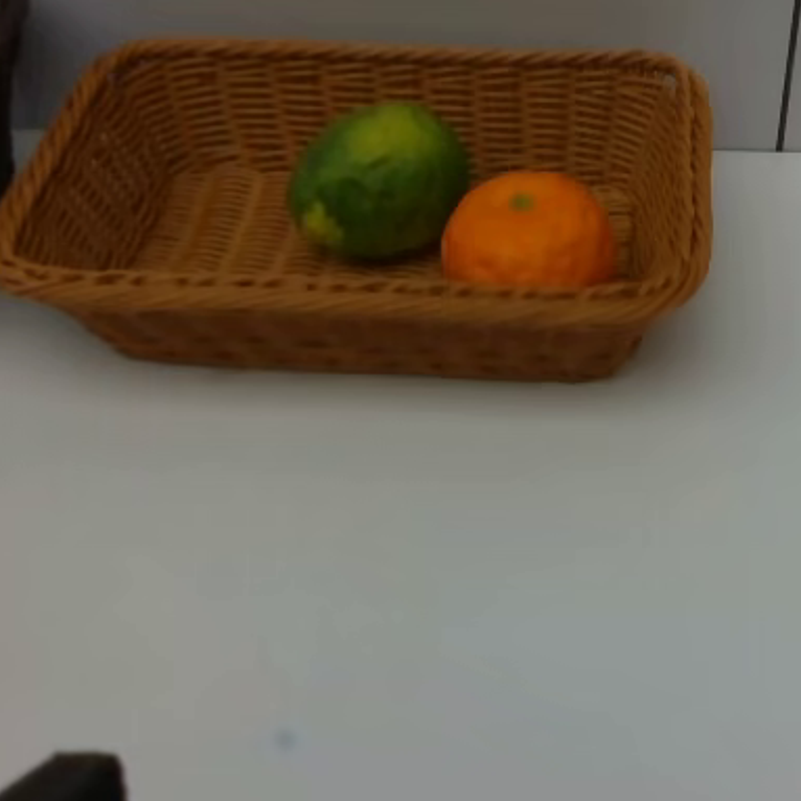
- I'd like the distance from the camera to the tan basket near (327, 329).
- Around 52.3 centimetres.
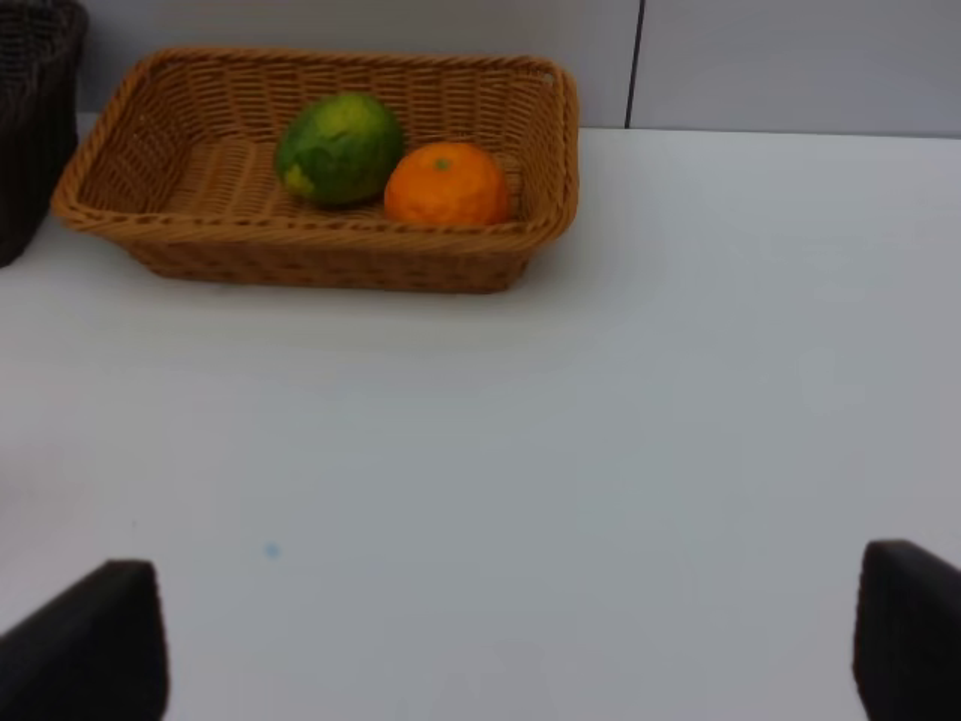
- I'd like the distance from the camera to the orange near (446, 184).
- Around 52.3 centimetres.
